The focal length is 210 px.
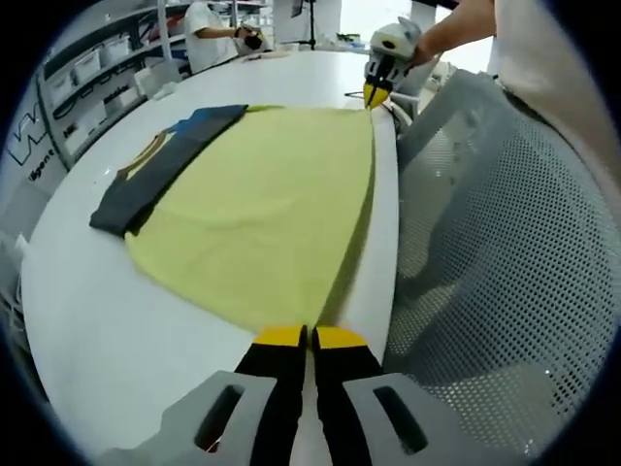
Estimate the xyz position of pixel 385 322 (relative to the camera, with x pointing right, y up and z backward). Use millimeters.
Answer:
(56, -71, -146)

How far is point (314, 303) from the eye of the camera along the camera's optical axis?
0.14 m

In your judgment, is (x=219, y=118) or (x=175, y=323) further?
(x=219, y=118)

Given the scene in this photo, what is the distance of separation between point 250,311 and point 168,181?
21.9 cm

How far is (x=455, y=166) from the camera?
16.3cm

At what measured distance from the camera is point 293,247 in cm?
16.6

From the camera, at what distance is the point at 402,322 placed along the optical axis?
0.14 m

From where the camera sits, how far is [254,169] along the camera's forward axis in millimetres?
230

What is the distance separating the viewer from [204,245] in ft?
0.54

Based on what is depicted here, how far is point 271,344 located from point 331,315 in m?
0.07

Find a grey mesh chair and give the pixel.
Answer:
[505,243]

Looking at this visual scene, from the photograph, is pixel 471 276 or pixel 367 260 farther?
pixel 367 260

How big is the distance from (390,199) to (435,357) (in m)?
0.17

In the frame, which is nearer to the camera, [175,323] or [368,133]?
[175,323]

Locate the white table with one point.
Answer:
[97,330]

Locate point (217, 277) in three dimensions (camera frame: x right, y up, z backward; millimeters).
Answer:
(-77, -35, -149)

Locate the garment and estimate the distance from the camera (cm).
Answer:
(262, 214), 18.6 cm

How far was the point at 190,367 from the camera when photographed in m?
0.11

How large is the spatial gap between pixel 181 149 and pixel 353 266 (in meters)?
0.32

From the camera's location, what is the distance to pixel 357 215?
0.20 m
